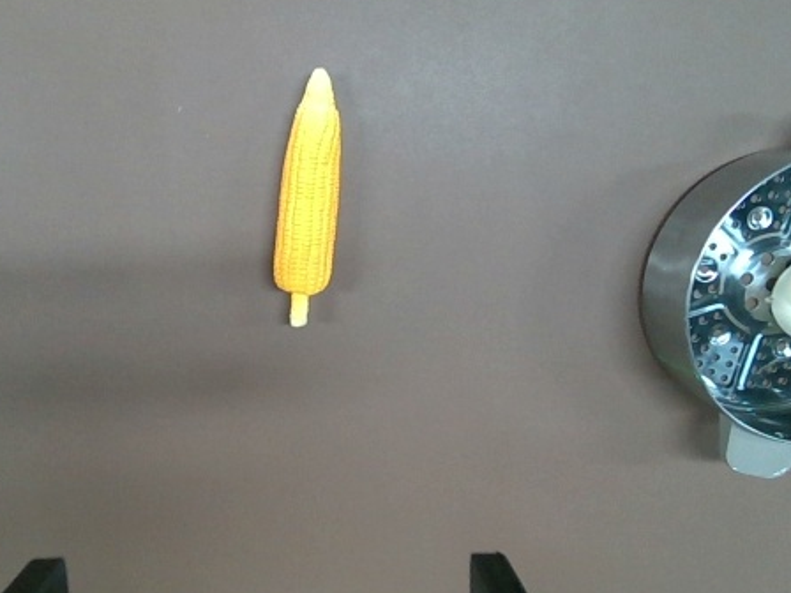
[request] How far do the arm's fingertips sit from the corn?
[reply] 16.3 inches
